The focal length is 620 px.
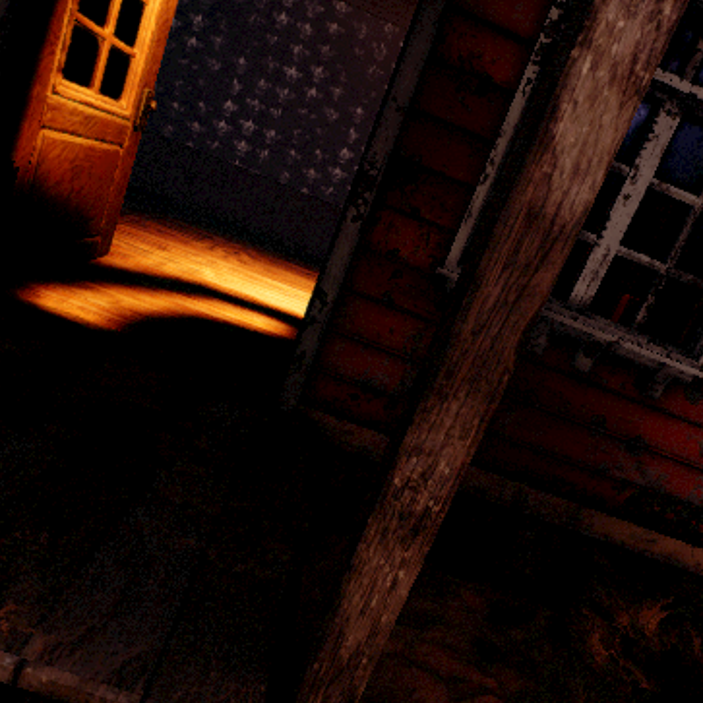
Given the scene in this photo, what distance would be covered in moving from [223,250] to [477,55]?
4497mm

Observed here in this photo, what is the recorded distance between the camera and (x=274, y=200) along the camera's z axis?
10588 millimetres

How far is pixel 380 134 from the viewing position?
107 inches

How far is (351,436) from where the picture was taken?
3.06 meters

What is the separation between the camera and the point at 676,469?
3216 mm

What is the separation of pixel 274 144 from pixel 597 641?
30.6 feet

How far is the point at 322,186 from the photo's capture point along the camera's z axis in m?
10.6

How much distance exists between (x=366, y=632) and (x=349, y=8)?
34.4ft

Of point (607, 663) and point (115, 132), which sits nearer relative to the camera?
point (607, 663)

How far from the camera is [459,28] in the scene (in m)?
2.74

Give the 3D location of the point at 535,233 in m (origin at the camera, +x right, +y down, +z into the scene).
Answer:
(0.33, -0.21, 1.11)

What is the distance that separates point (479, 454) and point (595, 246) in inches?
46.2

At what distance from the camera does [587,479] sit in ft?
10.6

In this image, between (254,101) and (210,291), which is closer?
(210,291)

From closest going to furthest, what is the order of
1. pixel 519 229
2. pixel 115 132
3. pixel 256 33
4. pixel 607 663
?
1. pixel 519 229
2. pixel 607 663
3. pixel 115 132
4. pixel 256 33

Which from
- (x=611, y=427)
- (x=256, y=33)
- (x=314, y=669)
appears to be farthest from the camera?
(x=256, y=33)

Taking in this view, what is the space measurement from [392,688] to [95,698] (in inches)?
61.0

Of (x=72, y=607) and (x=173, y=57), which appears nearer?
(x=72, y=607)

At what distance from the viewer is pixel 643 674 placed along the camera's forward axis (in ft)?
8.72

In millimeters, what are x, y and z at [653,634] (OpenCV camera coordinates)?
(1514, 1416, 2994)

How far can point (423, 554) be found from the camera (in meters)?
1.26

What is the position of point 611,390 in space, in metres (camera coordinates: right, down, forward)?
(1.32, 0.20, 3.10)

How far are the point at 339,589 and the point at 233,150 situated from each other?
10090mm
